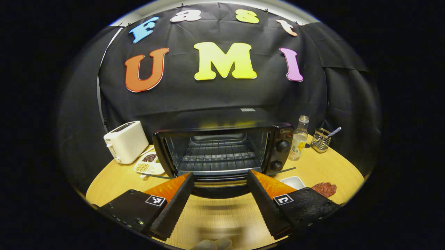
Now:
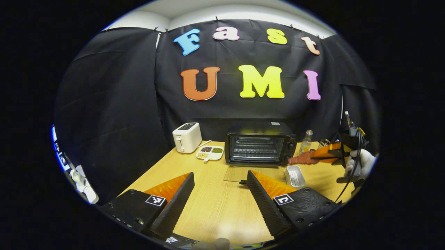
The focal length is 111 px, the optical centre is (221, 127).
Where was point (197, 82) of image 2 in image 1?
[141, 68]
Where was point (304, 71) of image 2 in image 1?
[280, 49]
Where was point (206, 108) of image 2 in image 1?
[151, 101]
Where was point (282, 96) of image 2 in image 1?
[254, 75]
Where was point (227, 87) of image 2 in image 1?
[178, 70]
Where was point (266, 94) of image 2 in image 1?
[231, 74]
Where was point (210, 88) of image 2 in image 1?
[156, 73]
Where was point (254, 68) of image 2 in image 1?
[215, 45]
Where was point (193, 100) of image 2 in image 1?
[135, 91]
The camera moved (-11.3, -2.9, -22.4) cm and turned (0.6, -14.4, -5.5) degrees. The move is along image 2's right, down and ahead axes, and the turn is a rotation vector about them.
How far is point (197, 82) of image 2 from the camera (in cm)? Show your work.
Match in image 1: (141, 68)
Lens distortion: too large to triangulate
Depth ≈ 73.0 cm
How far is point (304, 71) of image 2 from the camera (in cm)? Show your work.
Match in image 1: (280, 49)
Lens distortion: too large to triangulate
Depth ≈ 57.9 cm
